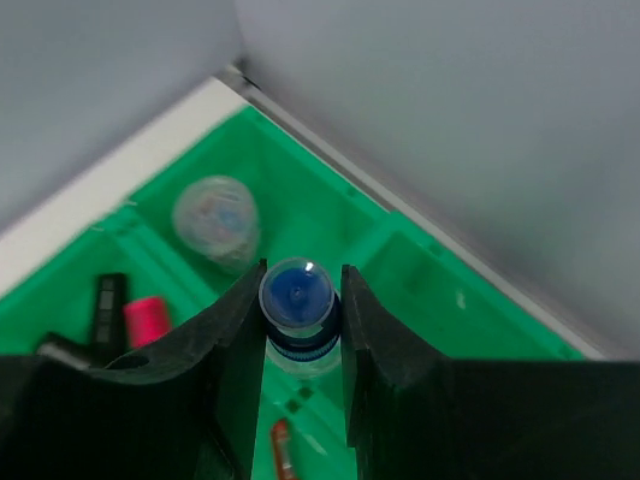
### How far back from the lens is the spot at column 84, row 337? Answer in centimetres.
34.3

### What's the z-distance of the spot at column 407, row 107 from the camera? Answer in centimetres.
34.9

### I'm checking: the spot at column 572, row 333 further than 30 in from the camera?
no

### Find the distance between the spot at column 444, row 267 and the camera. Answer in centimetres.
28.0

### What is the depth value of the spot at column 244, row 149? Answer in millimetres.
380

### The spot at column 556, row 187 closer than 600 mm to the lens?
yes

